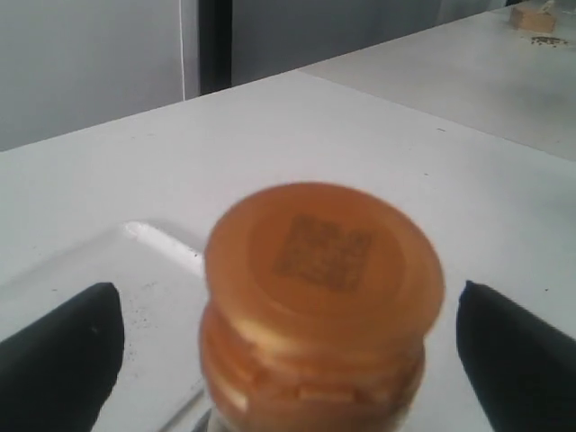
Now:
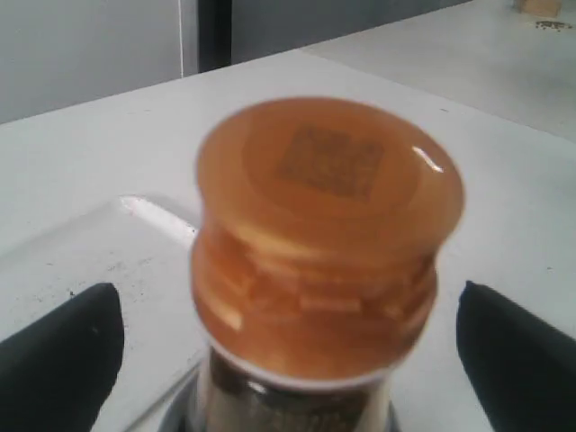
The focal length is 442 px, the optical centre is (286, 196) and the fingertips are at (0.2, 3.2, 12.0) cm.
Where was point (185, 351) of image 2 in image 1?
[188, 378]
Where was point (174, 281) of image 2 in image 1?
[177, 306]
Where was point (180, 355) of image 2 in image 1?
[184, 383]
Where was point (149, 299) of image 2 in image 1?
[153, 325]
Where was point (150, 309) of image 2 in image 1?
[154, 335]
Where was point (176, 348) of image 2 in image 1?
[180, 375]
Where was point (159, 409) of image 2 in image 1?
out of view
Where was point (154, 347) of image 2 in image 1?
[157, 374]
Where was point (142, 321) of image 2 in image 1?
[146, 349]
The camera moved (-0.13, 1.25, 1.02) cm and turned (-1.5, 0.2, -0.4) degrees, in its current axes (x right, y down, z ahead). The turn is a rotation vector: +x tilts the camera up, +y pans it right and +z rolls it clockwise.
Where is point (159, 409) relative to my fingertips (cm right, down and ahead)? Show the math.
Match in image 1: out of view, so can't triangulate
Depth by eye ≈ 28.1 cm
Right of the camera ≈ -8.0 cm
Down from the camera ≈ 13.4 cm
Offset = (right, down, depth) − fingertips = (-8.0, 13.4, 28.1) − (0.2, 3.2, 12.0) = (-8.2, 10.2, 16.1) cm
Between the fingers? no
